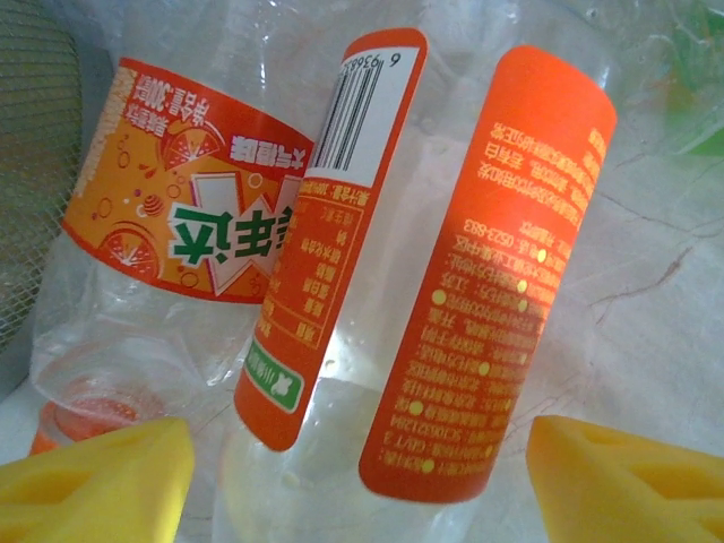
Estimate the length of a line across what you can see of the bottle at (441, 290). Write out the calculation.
Real size ≈ 4.9 cm
Edge pixels: (286, 240), (542, 323)
Size in the image = √((542 - 286)² + (323 - 240)²) = 269 px
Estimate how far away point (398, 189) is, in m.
0.071
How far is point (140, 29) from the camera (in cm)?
9.2
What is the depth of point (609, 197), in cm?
12.1
